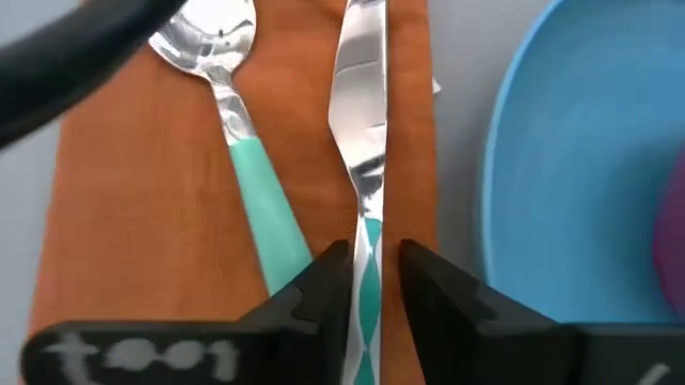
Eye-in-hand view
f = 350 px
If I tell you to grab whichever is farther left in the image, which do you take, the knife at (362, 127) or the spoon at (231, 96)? the spoon
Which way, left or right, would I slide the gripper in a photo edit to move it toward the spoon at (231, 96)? left
